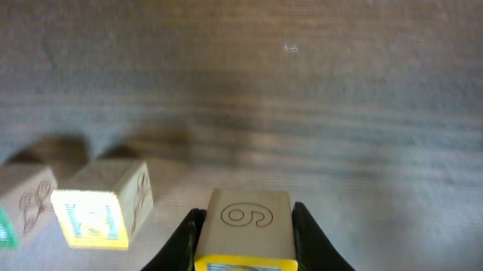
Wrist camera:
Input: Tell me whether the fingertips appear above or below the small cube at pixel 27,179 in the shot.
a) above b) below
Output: b) below
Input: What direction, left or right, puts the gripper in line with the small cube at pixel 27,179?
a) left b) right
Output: a) left
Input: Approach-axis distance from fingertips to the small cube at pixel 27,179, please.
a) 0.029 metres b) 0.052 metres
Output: a) 0.029 metres
